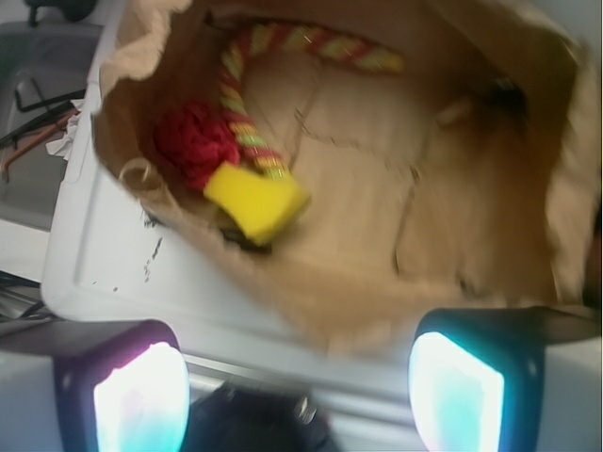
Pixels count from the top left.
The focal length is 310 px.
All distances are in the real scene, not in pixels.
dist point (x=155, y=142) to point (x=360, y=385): 0.254 meters
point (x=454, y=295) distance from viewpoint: 0.237 meters
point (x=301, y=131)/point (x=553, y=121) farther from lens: point (x=301, y=131)
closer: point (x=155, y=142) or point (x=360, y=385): point (x=155, y=142)
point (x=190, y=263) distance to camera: 0.272 meters
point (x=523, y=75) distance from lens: 0.190 meters
